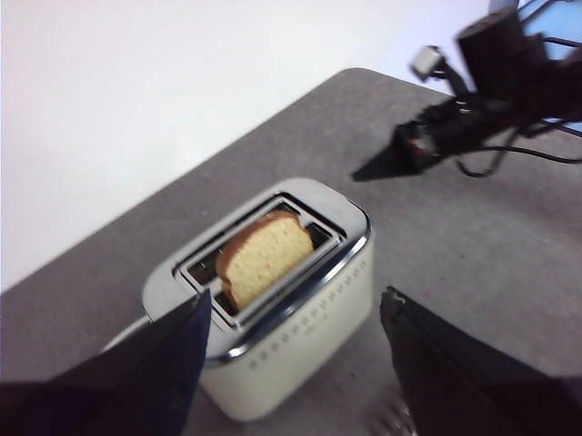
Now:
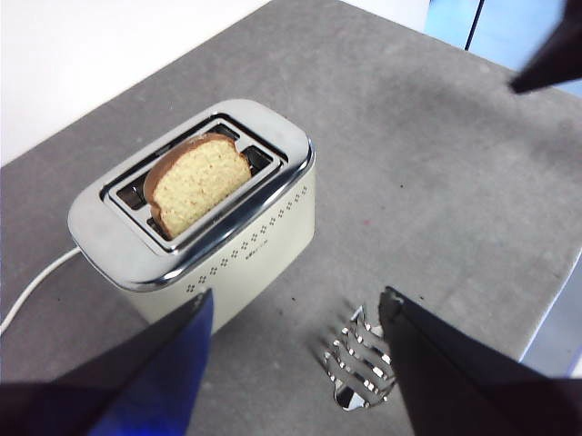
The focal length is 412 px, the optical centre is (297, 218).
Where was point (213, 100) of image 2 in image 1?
[272, 175]
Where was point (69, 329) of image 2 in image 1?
hidden
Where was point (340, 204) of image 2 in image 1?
[398, 275]
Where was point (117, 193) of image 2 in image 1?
[188, 269]
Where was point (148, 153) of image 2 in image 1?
[217, 230]
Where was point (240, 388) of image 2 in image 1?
out of view
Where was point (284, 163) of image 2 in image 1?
[342, 239]
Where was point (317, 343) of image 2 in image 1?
[376, 423]
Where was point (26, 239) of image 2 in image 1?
[101, 308]
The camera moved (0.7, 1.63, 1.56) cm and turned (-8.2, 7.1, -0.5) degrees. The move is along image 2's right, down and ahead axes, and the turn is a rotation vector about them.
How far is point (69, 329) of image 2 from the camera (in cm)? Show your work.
Match in image 1: hidden, so can't triangulate
Estimated depth ≈ 53.1 cm
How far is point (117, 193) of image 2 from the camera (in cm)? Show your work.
Match in image 1: (188, 269)
Lens distortion: small
Corrected for the turn = (188, 269) rotated by (8.2, -7.1, 0.5) degrees = (132, 209)
Disparity in y = 209 − 193 = 16 px
Pixels from centre = 209 − 218 = -9 px
Depth = (focal length × move down − pixels from centre × move ahead) ÷ disparity = (412 × 1.63 − (-9) × 1.56) ÷ 16 = (671.56 − (-14.04)) ÷ 16 = 685.6 ÷ 16 = 42.9 cm
